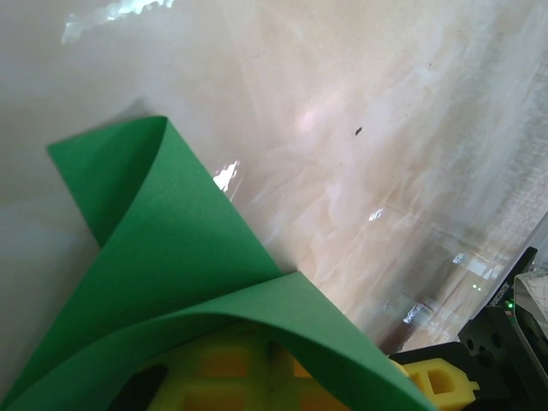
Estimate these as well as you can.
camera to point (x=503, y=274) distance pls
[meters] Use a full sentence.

Point (x=503, y=274) has a depth from the camera of 0.394 meters.

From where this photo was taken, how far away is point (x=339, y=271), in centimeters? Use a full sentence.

Point (x=339, y=271) sits 11.1 centimeters from the camera.

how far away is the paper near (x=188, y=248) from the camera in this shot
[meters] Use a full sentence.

The depth of the paper near (x=188, y=248) is 0.061 meters.

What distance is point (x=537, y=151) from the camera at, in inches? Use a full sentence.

Looking through the camera, point (x=537, y=151) is about 9.4 inches away.

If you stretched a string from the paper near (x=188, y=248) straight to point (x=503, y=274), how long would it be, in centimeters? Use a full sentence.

distance from the paper near (x=188, y=248) to point (x=503, y=274) is roughly 44.9 centimeters

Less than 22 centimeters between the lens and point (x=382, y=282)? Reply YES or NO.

YES

